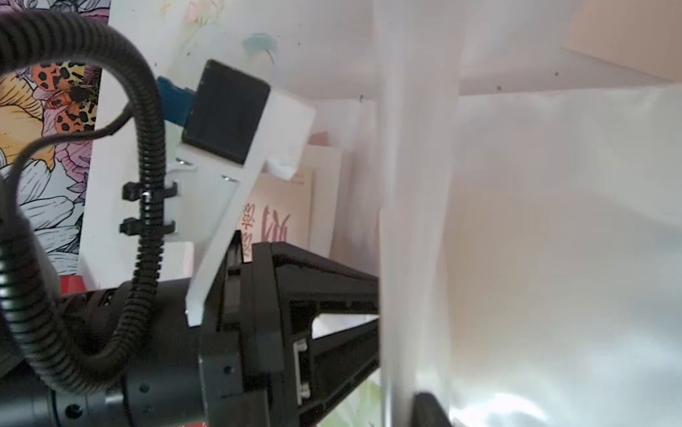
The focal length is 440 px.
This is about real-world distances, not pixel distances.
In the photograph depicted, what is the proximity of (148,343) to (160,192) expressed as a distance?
5.5 centimetres

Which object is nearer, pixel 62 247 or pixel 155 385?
pixel 155 385

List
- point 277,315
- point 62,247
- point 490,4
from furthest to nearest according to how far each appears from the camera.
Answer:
point 62,247, point 490,4, point 277,315

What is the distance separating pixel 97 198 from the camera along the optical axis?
23.54 inches

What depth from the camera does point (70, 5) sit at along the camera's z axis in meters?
0.64

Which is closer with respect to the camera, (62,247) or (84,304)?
(84,304)

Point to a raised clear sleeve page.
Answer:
[413,159]

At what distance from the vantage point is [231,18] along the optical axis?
383 millimetres

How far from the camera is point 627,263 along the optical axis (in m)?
0.18

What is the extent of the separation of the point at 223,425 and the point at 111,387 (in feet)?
0.35

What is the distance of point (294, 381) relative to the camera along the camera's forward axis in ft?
0.62

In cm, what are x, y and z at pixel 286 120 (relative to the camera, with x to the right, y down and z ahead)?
(-2.1, -3.3, 16.5)

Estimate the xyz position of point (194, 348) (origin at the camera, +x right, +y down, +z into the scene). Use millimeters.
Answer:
(-58, 48, 179)

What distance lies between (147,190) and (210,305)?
4.7 cm

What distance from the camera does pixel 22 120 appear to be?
0.62 metres

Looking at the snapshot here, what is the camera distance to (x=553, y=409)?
0.633 feet

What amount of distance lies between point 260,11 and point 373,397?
0.928ft

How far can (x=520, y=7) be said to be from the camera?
0.21 meters
